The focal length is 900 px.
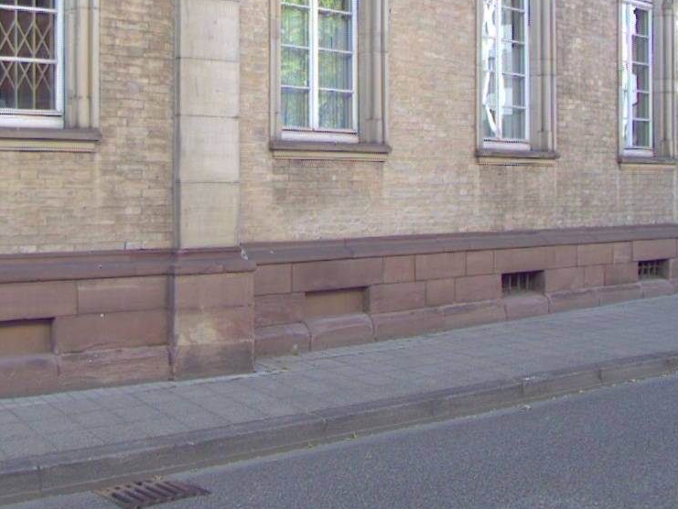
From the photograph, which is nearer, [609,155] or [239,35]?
[239,35]

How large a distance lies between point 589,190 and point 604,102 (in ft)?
3.68

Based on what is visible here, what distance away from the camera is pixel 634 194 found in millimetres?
12657

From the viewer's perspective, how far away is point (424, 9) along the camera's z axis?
9.29m

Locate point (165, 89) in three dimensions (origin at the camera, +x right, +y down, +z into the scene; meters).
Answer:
(-1.33, -1.21, 6.75)

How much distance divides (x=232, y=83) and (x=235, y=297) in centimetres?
179

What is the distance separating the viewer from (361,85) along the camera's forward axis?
29.0 feet

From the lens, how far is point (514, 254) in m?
10.6

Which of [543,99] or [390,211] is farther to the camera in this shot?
[543,99]

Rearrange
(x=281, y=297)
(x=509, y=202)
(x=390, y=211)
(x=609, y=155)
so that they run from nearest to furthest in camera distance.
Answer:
(x=281, y=297), (x=390, y=211), (x=509, y=202), (x=609, y=155)

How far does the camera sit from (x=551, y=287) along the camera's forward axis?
36.3 ft

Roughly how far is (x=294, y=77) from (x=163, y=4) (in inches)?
82.3

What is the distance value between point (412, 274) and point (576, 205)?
10.8ft

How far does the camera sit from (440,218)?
9.74m

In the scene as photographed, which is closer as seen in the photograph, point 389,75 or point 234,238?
point 234,238

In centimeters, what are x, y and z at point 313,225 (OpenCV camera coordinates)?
(-24, -25, 833)

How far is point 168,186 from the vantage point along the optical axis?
22.4 feet

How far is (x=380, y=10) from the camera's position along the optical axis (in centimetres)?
880

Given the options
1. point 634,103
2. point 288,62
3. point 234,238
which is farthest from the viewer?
point 634,103

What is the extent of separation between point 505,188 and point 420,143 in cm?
156

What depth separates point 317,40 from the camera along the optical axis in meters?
8.67

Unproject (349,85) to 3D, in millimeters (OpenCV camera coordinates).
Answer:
(98, -1589, 8873)

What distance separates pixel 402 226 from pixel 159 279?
3.20m
